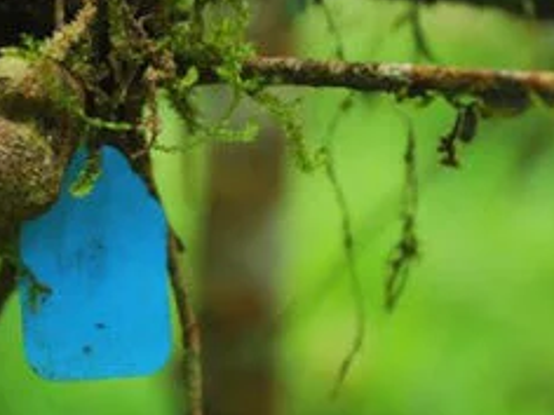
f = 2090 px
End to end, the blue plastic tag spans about 6 centimetres.
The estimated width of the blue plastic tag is 4 centimetres.
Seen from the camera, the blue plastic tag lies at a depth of 59 centimetres.
